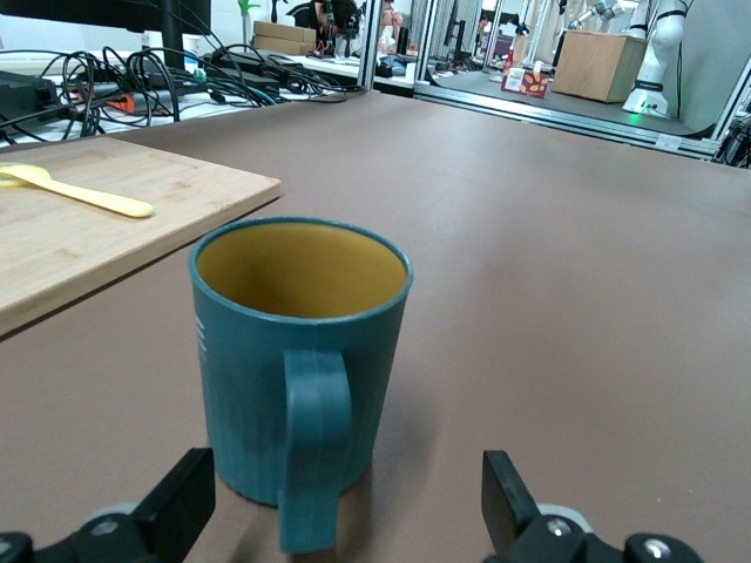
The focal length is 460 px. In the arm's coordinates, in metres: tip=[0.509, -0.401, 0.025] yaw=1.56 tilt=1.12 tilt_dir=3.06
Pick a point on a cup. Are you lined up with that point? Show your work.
Cup: at (299, 371)
Spot straight below the gripper: (342, 516)
Gap right in the image ≈ -0.019 m
Gap up in the image ≈ -0.009 m, ignoring height (the point only appears above the landing spot because of the viewpoint)
Image right, in the arm's axes = (cos(yaw), sin(yaw)) = (cos(1.56), sin(1.56)) = (0.011, 1.000)
Image up, in the arm's axes = (-sin(yaw), cos(yaw)) = (-1.000, 0.011)
Move = gap right × image right + gap up × image up = -0.019 × (0.011, 1.000) + (-0.009) × (-1.000, 0.011) = (0.009, -0.019) m
New position = tip + move = (0.509, -0.401) + (0.009, -0.019) = (0.518, -0.420) m
Length of the move = √(0.009² + (-0.019)²) = 0.021 m
Lined up (within 0.02 m)? 0.021 ≥ 0.02, so no
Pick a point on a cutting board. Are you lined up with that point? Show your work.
Cutting board: at (106, 230)
Spot straight below the gripper: (342, 516)
Gap right in the image ≈ -0.188 m
Gap up in the image ≈ 0.198 m
Image right, in the arm's axes = (cos(yaw), sin(yaw)) = (cos(1.56), sin(1.56)) = (0.011, 1.000)
Image up, in the arm's axes = (-sin(yaw), cos(yaw)) = (-1.000, 0.011)
Move = gap right × image right + gap up × image up = -0.188 × (0.011, 1.000) + 0.198 × (-1.000, 0.011) = (-0.200, -0.186) m
New position = tip + move = (0.509, -0.401) + (-0.200, -0.186) = (0.309, -0.587) m
Length of the move = √((-0.200)² + (-0.186)²) = 0.273 m
Lined up (within 0.02 m)? 0.273 ≥ 0.02, so no
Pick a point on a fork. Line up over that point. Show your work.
Fork: at (78, 191)
Spot straight below the gripper: (342, 516)
Gap right in the image ≈ -0.236 m
Gap up in the image ≈ 0.249 m
Image right, in the arm's axes = (cos(yaw), sin(yaw)) = (cos(1.56), sin(1.56)) = (0.011, 1.000)
Image up, in the arm's axes = (-sin(yaw), cos(yaw)) = (-1.000, 0.011)
Move = gap right × image right + gap up × image up = -0.236 × (0.011, 1.000) + 0.249 × (-1.000, 0.011) = (-0.252, -0.233) m
New position = tip + move = (0.509, -0.401) + (-0.252, -0.233) = (0.257, -0.634) m
Length of the move = √((-0.252)² + (-0.233)²) = 0.343 m
Lined up already (within 0.02 m)? 0.343 ≥ 0.02, so no
